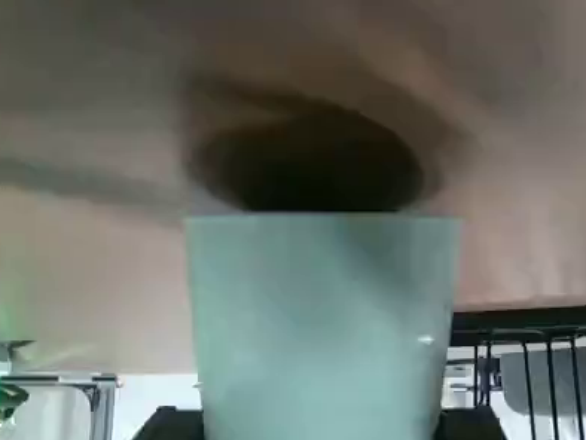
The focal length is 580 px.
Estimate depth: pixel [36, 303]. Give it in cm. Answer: 32.8 cm.
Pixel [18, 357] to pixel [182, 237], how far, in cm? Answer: 44.9 cm.
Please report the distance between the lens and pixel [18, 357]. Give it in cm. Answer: 57.5 cm.
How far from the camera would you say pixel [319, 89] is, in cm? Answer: 11.0 cm.
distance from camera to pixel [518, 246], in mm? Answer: 220 mm.
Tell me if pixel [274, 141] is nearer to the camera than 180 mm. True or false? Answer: True.
